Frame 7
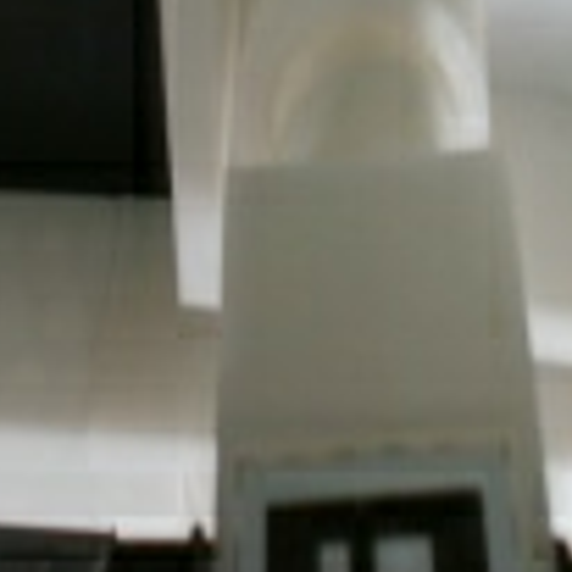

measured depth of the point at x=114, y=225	16.7 cm
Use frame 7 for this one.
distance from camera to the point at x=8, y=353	16.0 cm
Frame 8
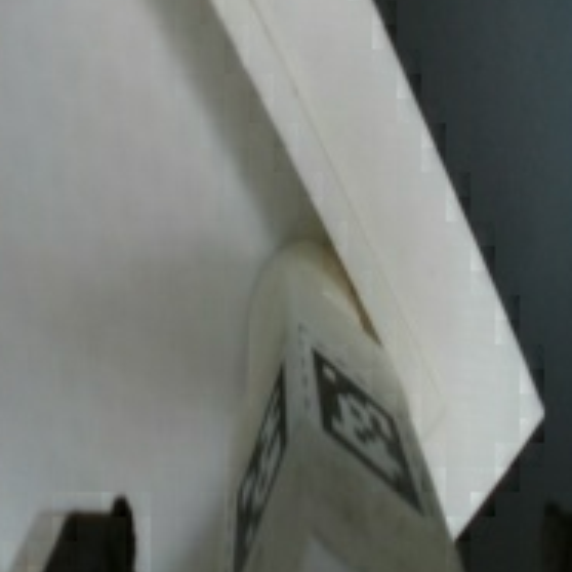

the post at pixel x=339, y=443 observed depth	7.8 cm
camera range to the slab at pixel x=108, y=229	14.3 cm
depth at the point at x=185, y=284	14.7 cm
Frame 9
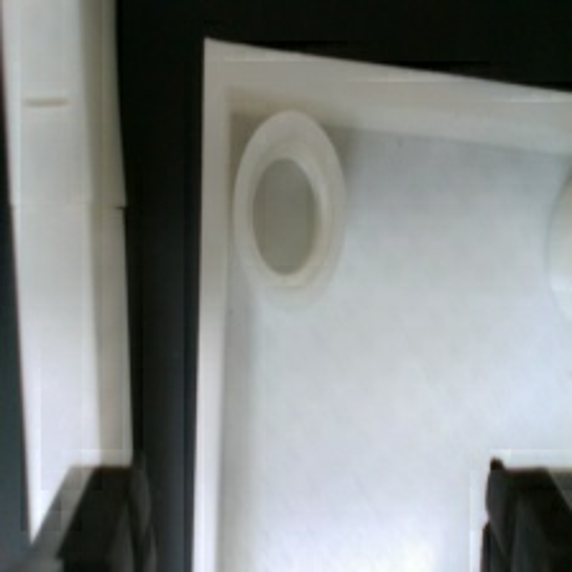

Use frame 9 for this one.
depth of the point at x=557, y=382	14.4 cm
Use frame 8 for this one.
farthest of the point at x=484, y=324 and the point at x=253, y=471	the point at x=484, y=324
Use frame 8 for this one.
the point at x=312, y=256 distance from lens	13.8 cm
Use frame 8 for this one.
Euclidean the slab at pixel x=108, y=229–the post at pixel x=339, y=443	9.1 cm
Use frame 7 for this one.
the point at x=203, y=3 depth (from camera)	10.7 cm
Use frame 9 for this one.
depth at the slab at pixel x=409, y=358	13.9 cm
